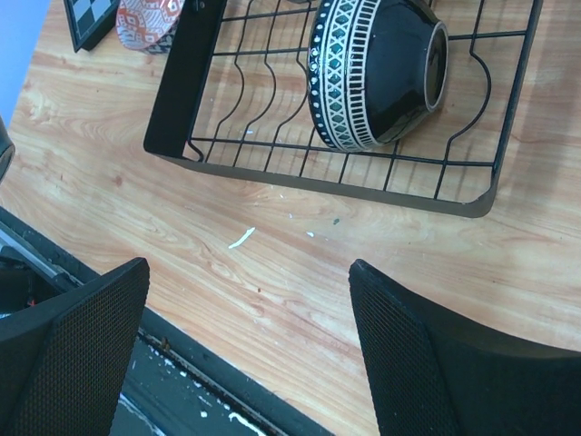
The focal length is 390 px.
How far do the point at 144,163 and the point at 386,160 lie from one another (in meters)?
0.288

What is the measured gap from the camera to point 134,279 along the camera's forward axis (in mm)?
130

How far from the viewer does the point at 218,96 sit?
16.33 inches

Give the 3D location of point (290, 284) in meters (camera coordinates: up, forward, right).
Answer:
(-0.058, 0.341, -0.001)

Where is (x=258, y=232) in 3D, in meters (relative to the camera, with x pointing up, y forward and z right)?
(-0.013, 0.364, -0.031)

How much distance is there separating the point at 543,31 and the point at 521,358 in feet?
1.005

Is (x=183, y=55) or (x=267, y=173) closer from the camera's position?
(x=267, y=173)

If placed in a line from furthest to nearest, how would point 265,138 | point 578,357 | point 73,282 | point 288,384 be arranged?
1. point 73,282
2. point 265,138
3. point 288,384
4. point 578,357

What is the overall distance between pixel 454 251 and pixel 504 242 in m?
0.031

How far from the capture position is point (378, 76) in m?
0.221

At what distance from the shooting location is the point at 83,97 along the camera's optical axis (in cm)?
54.5

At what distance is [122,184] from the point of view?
0.472m

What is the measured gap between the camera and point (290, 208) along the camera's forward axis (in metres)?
0.352

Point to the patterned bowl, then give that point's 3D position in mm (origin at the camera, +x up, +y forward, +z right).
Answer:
(373,74), at (80, 220, 46)

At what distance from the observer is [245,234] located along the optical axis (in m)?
0.371

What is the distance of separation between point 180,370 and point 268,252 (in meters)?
0.153

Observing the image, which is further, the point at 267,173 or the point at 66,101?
the point at 66,101

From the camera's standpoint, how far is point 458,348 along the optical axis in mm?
70
